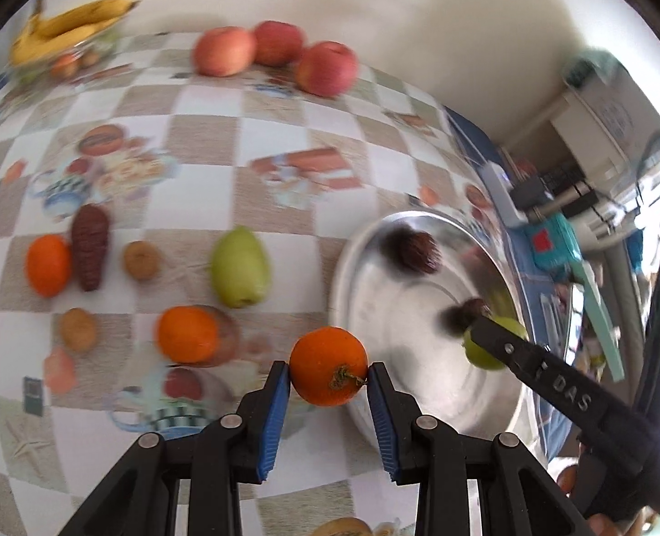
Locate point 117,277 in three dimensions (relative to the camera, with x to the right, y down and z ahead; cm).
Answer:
(-14.1, 0.3, 14.7)

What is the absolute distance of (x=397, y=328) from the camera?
0.222 meters

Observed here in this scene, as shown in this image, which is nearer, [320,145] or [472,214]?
[320,145]

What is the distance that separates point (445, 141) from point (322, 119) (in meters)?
0.247

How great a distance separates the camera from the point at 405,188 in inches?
11.47

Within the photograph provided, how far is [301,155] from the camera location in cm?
24.6

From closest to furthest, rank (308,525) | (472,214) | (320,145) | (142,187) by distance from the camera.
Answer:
(308,525) → (142,187) → (320,145) → (472,214)

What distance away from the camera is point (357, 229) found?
244 millimetres

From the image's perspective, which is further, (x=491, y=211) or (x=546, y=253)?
(x=546, y=253)

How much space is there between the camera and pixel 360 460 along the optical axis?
6.51 inches

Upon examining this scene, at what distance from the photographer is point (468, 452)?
0.060 meters

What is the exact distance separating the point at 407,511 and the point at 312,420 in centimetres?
12.1

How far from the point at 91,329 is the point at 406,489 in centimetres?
25.3

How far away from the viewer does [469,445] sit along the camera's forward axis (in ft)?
0.207

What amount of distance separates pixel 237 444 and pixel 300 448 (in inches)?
4.46

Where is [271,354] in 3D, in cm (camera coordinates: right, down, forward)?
(-3.8, 5.6, 17.4)

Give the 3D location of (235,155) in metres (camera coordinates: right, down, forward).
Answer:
(-0.080, -0.099, 0.219)

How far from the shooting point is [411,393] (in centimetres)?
20.4

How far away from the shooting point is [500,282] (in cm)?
27.1

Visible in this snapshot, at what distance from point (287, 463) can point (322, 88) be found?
374 mm

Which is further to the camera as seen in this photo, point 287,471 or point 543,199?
point 543,199

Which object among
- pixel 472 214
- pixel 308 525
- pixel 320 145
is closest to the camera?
pixel 308 525

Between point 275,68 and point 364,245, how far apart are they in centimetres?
30.0
